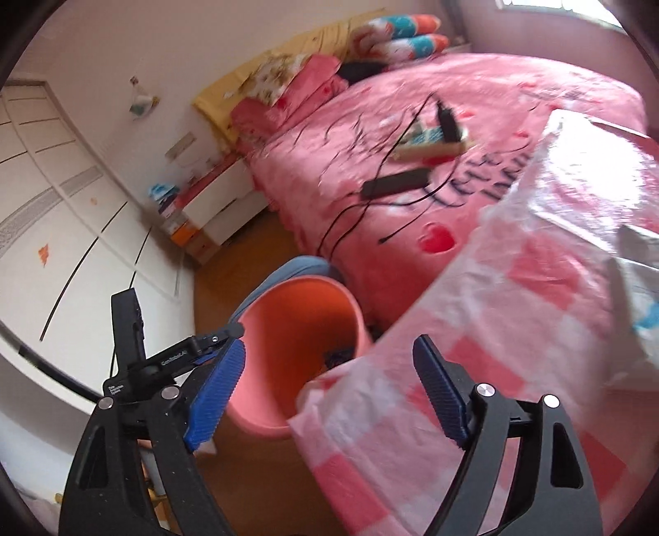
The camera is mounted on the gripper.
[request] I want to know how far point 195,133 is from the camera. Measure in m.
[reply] roughly 1.48 metres
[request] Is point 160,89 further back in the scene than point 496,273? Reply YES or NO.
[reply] YES
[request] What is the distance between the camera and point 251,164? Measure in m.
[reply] roughly 1.34 metres
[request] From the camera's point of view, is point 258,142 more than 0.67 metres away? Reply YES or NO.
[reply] YES
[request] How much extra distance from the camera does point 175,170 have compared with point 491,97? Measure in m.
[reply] roughly 1.03 metres
